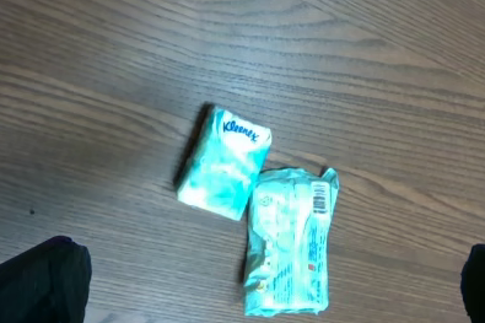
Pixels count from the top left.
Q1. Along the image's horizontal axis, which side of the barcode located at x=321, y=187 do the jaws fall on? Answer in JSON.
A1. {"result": "left"}

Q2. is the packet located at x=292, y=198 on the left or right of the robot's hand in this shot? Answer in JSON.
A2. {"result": "right"}

